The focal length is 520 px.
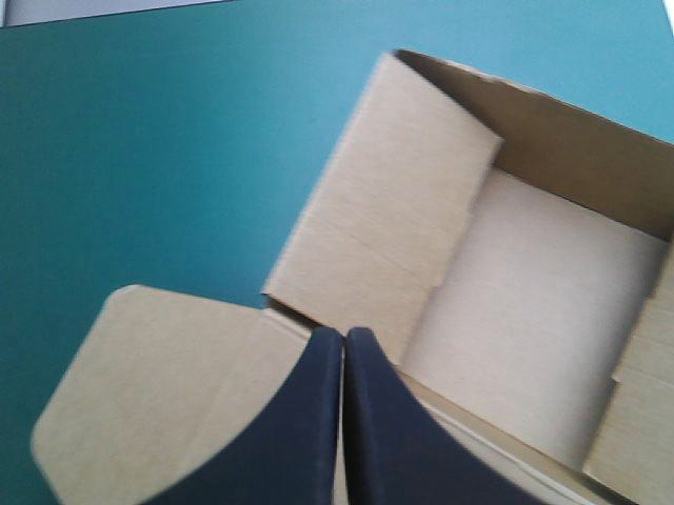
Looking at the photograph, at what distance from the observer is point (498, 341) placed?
0.38m

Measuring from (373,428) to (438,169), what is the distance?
27.7cm

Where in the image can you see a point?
(344, 335)

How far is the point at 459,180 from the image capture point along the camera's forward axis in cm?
34.7

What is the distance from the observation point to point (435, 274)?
13.37 inches

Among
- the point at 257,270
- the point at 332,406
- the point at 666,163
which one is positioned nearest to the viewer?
the point at 332,406

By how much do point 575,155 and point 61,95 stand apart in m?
0.47

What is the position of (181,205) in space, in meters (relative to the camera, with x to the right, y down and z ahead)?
(-0.134, -0.020, 0.454)

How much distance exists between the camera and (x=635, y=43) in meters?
0.44

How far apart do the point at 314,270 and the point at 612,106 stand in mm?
293

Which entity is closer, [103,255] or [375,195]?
[375,195]

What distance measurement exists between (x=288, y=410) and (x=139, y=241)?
15.75 inches

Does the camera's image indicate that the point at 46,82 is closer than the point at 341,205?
No

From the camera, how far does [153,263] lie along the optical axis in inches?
17.34

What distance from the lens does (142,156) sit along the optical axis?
1.562 ft

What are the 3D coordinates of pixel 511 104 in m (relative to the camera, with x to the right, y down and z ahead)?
(0.112, -0.079, 0.334)

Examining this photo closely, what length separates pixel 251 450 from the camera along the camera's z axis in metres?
0.07

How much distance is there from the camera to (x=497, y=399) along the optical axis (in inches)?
14.33
